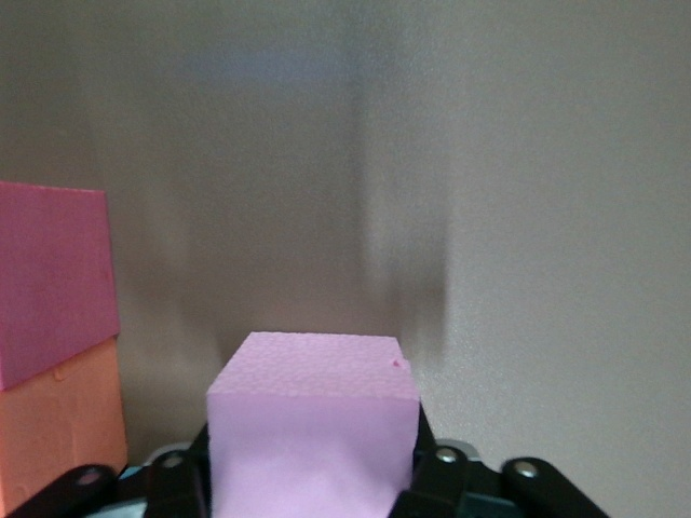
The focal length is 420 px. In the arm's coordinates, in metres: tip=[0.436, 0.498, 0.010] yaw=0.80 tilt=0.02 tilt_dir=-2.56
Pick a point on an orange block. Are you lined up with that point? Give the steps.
Orange block: pixel (61, 418)
Where the gripper would land: (320, 412)
Offset right in the picture ≈ -0.086 m
Offset up in the picture ≈ 0.010 m
Picture right, in the arm's axes = (cos(yaw), sin(yaw)) = (cos(0.80), sin(0.80)) = (0.697, 0.717)
Picture up, in the arm's axes = (-sin(yaw), cos(yaw)) = (-0.717, 0.697)
Move = offset right * picture right + offset up * picture up = -0.086 * (0.697, 0.717) + 0.010 * (-0.717, 0.697) = (-0.067, -0.055) m
Target = tip + move = (0.436, 0.498) + (-0.067, -0.055) = (0.369, 0.443) m
Length of the move = sqrt((-0.067)^2 + (-0.055)^2) = 0.087 m
Lined up (within 0.02 m)? 0.087 >= 0.02, so no
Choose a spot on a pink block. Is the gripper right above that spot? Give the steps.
Pink block: pixel (313, 412)
Where the gripper would land: (320, 412)
Offset right in the picture ≈ 0.002 m
Offset up in the picture ≈ 0.022 m
Picture right, in the arm's axes = (cos(yaw), sin(yaw)) = (cos(0.80), sin(0.80)) = (0.697, 0.717)
Picture up, in the arm's axes = (-sin(yaw), cos(yaw)) = (-0.717, 0.697)
Move = offset right * picture right + offset up * picture up = 0.002 * (0.697, 0.717) + 0.022 * (-0.717, 0.697) = (-0.014, 0.017) m
Target = tip + move = (0.436, 0.498) + (-0.014, 0.017) = (0.422, 0.515) m
Length of the move = sqrt((-0.014)^2 + 0.017^2) = 0.022 m
Lined up (within 0.02 m)? 0.022 >= 0.02, so no
